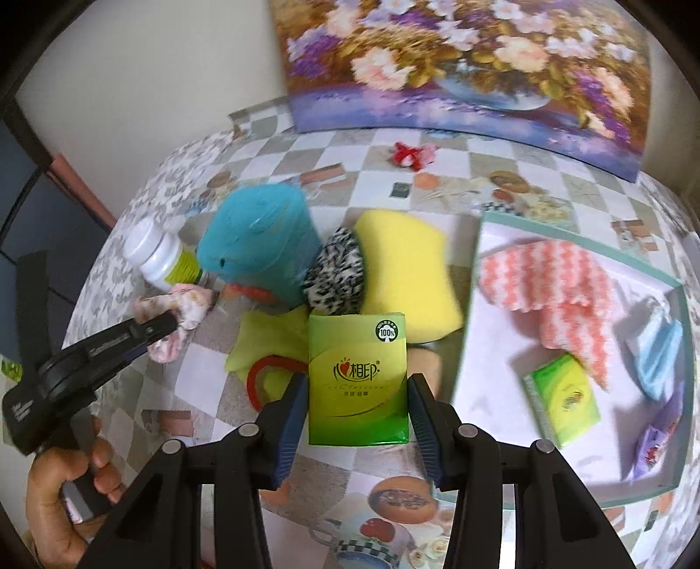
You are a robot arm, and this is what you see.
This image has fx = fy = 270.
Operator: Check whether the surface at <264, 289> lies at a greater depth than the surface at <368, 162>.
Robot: nope
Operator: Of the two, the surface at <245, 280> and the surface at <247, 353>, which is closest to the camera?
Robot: surface at <245, 280>
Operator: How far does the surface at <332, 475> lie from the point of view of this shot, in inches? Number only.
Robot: 7.0
